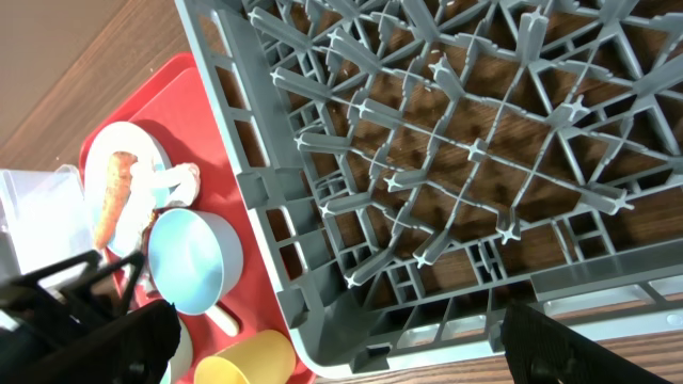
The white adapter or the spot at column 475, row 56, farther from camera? I can't see the white adapter here.
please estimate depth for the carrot 44.7 centimeters.
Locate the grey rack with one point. column 447, row 160
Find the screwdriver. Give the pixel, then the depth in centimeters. I'd need a view that shows the screwdriver, and this one doesn't.
